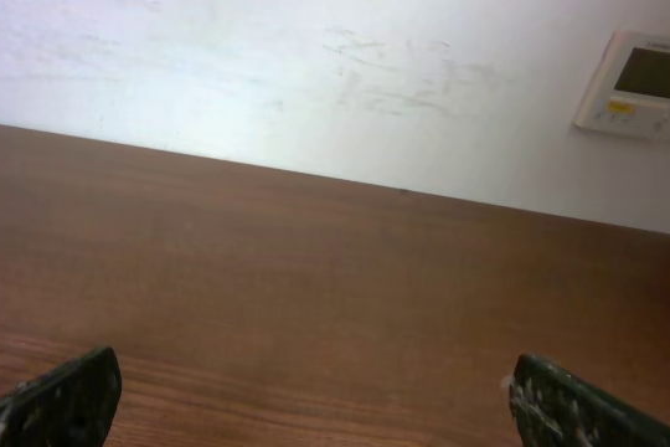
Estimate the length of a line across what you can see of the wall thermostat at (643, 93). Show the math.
Physical size ≈ 12.8 cm
Edges: (636, 135), (653, 36)
Size in pixels = √((653 − 636)² + (135 − 36)²) = 100 px
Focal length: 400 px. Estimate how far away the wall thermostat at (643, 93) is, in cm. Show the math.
Depth = focal length × physical size ÷ size in pixels = 400 × 12.8 ÷ 100 = 51.2 cm
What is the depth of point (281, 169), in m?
0.626
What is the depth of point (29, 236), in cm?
39.1
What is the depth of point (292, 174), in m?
0.614
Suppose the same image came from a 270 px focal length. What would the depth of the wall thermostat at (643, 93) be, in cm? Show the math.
Depth = focal length × physical size ÷ size in pixels = 270 × 12.8 ÷ 100 = 34.6 cm
